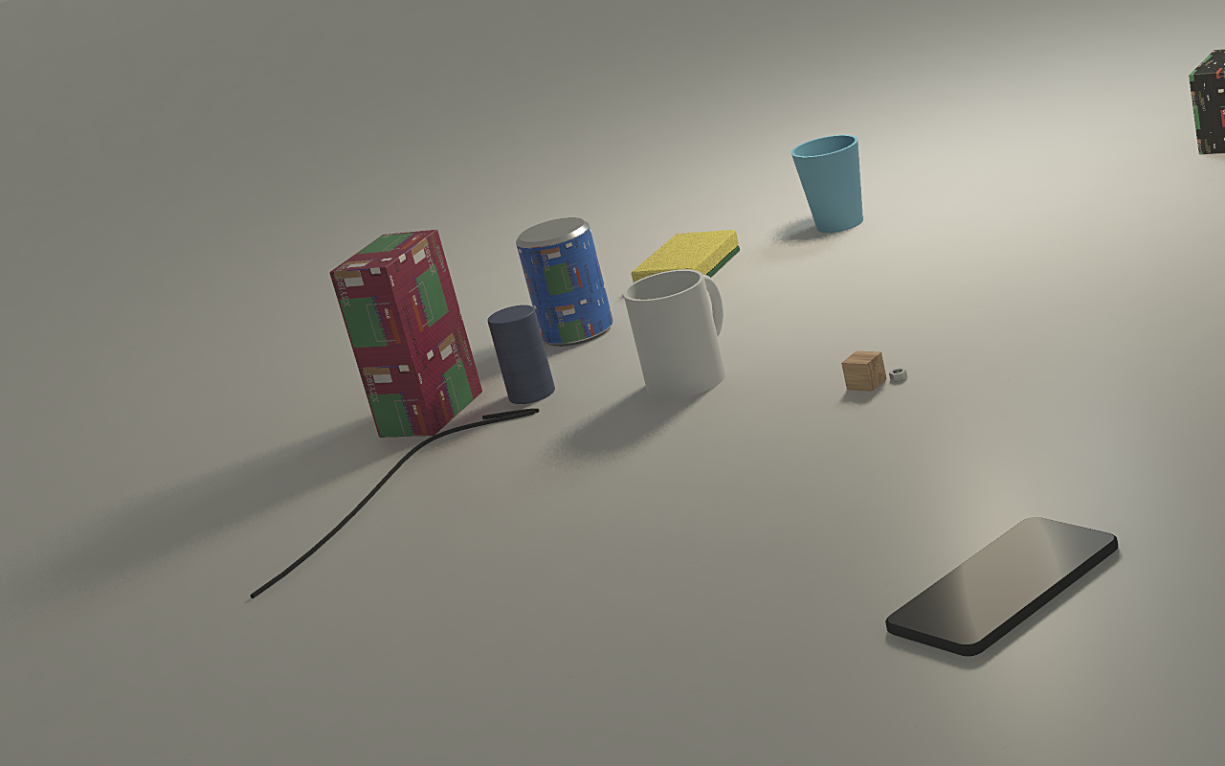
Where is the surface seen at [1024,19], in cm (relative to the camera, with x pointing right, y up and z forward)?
(57.6, 50.8, 272.4)

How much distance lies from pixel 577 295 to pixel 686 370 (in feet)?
0.724

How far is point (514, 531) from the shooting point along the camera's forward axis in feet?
5.039

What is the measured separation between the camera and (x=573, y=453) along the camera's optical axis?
5.432ft

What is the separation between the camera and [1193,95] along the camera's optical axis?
1977 mm

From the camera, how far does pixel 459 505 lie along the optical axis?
5.283 feet

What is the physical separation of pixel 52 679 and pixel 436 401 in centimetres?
44.7

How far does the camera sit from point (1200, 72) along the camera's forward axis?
6.457 feet

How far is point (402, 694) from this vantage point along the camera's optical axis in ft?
4.371

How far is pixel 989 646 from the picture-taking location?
121.0 centimetres

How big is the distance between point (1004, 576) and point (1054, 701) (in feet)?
0.476

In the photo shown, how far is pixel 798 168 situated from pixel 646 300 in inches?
16.14

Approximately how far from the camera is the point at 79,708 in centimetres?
142.8

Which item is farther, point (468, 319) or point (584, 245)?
point (468, 319)

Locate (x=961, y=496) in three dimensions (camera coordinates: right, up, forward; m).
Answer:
(0.253, -0.082, 1.412)

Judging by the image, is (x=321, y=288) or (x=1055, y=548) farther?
(x=321, y=288)

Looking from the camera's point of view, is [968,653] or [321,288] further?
[321,288]
